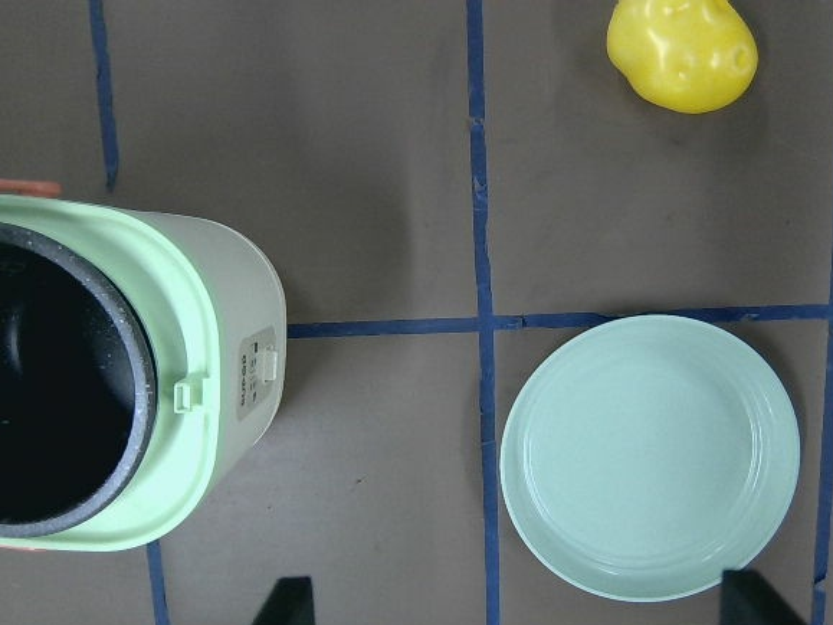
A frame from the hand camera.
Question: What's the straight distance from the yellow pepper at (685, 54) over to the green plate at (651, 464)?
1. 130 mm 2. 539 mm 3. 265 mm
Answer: 3

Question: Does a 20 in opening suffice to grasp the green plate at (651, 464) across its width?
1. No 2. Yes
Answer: 2

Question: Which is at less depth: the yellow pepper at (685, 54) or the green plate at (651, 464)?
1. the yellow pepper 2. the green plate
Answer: 1

